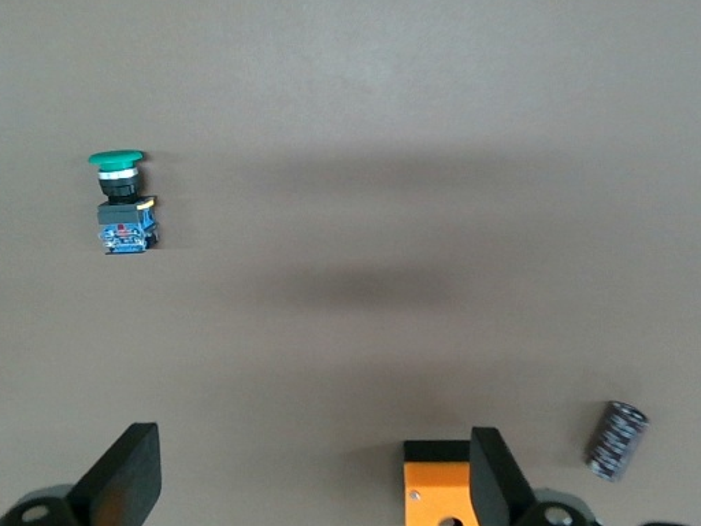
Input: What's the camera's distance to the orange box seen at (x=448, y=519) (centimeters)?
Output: ~44.1 centimeters.
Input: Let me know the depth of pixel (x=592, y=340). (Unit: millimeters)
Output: ~446 millimeters.
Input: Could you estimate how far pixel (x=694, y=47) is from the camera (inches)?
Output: ~14.8 inches.
